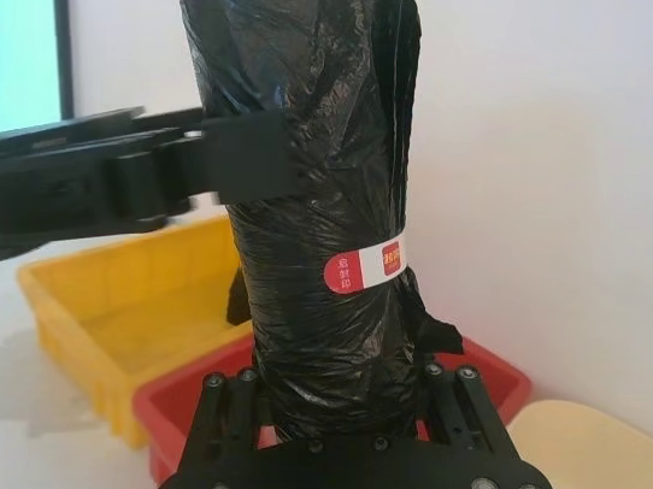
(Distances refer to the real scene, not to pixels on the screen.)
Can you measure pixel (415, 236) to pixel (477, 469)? about 311 millimeters
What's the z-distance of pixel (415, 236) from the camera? about 413 millimeters
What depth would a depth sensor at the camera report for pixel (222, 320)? about 477 millimeters
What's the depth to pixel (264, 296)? about 127 millimeters
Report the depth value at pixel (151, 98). about 650 millimeters
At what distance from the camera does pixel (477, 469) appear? about 110 millimeters
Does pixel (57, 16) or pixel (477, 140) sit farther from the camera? pixel (57, 16)
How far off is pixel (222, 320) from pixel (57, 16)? about 617 millimeters
